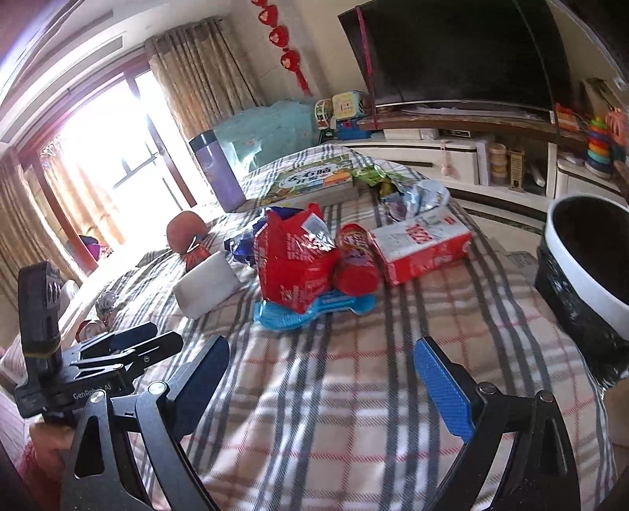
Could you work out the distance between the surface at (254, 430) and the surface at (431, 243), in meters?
Approx. 0.203 m
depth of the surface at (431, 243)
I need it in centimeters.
Approx. 18.7 cm
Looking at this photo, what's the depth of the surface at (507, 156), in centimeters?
Approx. 78.1 cm
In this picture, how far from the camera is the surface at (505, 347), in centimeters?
Approx. 12.3 cm
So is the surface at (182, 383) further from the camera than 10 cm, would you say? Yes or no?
No
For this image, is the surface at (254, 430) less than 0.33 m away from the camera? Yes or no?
Yes
